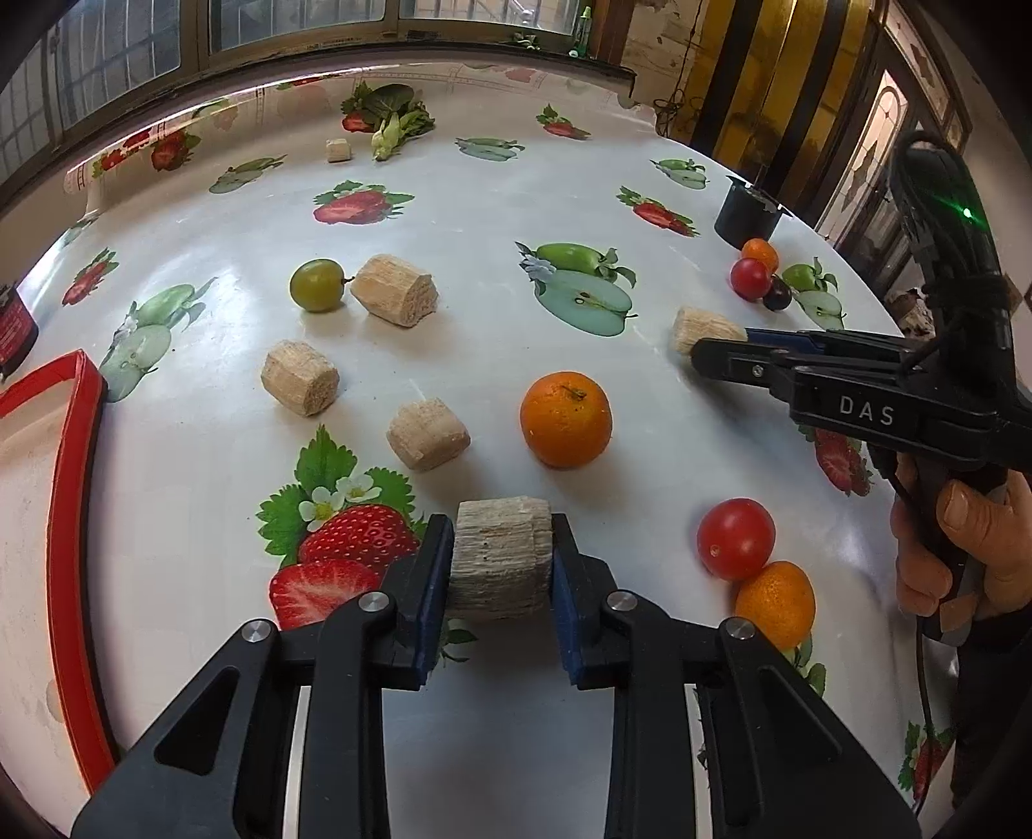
From which side of the photo should a sideways-moving cover start so that the orange seen at (x=564, y=412) stays visible longer than the red tomato seen at (x=736, y=531), left or right?
Answer:
right
If an object sitting exactly at the photo's centre swapped places with the red tomato seen at (x=736, y=531), which way would the red tomato seen at (x=736, y=531) move, right or left?
Answer:
left
